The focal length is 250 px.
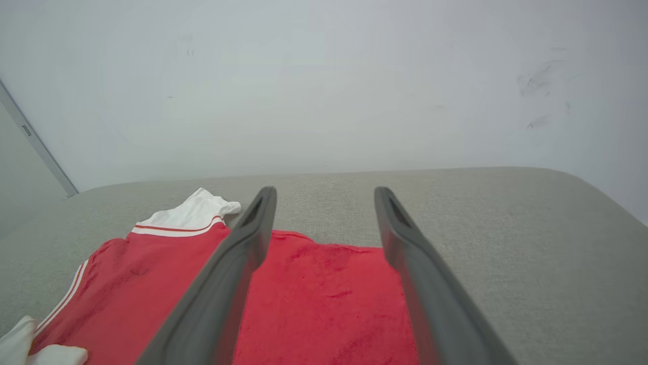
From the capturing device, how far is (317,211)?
0.365 meters

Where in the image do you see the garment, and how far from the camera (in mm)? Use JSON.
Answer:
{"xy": [324, 304], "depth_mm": 233}

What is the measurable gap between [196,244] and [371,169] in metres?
0.441

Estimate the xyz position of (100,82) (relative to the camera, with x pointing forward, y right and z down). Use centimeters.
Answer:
(65.7, -60.7, -26.7)

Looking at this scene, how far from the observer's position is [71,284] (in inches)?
12.22

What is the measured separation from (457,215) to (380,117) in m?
0.314

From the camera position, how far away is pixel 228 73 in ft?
1.894

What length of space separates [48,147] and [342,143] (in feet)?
3.408

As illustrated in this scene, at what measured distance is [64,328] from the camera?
0.249m

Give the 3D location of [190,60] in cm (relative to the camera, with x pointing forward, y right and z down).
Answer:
(57.9, -31.1, -28.2)

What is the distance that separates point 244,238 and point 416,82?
0.541 metres

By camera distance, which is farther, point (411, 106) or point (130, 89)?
point (130, 89)

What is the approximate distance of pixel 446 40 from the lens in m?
0.470

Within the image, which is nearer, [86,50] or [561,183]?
[561,183]

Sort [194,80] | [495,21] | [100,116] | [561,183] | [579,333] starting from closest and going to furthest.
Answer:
1. [579,333]
2. [561,183]
3. [495,21]
4. [194,80]
5. [100,116]

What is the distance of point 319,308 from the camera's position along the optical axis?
0.229 meters

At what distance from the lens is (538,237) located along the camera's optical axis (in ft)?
0.896

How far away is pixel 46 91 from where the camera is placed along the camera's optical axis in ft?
2.314
